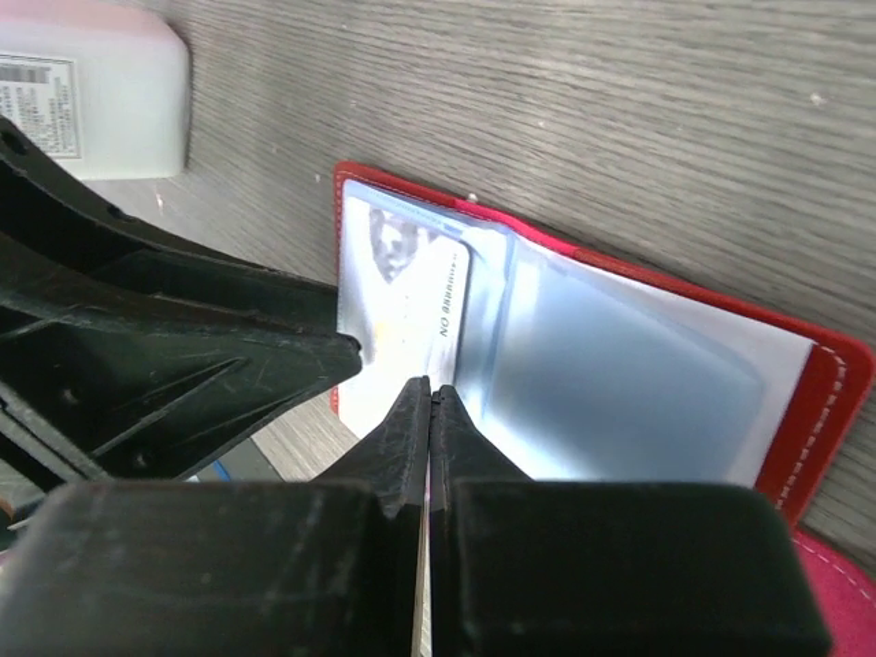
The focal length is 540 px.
forward gap from fingertips along the approach axis to the white credit card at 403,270 - 1.3 inches.
required lateral move for the red cover at 831,390 - Right.
lateral gap from the fingertips to the white credit card - 0.3 inches left.
